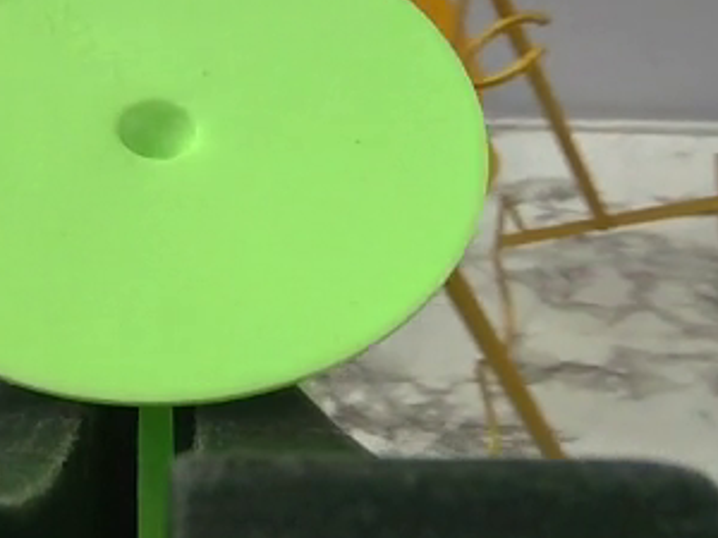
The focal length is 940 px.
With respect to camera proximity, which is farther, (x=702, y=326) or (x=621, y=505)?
(x=702, y=326)

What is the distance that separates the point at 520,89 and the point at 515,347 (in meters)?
0.28

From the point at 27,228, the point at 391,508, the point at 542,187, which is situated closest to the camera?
the point at 391,508

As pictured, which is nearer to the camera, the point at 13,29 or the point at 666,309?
the point at 13,29

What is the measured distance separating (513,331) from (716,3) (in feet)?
0.90

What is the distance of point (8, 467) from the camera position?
2.73 inches

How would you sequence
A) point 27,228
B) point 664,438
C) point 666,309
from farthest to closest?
point 666,309 → point 664,438 → point 27,228

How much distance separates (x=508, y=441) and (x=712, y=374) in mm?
126

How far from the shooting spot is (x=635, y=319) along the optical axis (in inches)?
25.98

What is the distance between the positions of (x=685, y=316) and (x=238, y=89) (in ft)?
1.93

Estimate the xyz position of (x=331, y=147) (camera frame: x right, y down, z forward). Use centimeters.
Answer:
(-0.3, -1.3, 10.1)

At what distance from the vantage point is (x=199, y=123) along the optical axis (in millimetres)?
101

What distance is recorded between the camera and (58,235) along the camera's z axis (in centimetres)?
9.0

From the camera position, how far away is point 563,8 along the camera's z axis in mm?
759

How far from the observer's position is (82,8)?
106 mm

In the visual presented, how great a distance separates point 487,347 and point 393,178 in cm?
32.7

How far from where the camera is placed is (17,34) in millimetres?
102

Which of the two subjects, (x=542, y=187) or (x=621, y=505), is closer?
(x=621, y=505)

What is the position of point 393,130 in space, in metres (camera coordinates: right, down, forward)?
(0.004, -0.015, 0.104)

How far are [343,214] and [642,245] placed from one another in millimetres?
640

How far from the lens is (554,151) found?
81.9 cm

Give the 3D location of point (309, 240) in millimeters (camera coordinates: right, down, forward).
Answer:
(-5, -3, 95)

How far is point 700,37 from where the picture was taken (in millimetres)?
721
